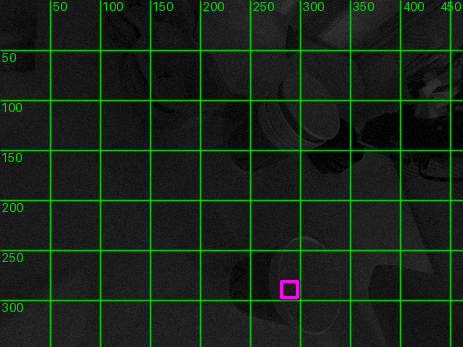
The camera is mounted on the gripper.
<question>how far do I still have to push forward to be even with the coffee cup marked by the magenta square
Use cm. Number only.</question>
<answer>15.6</answer>
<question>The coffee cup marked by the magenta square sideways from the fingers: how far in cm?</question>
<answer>right by 6.8</answer>
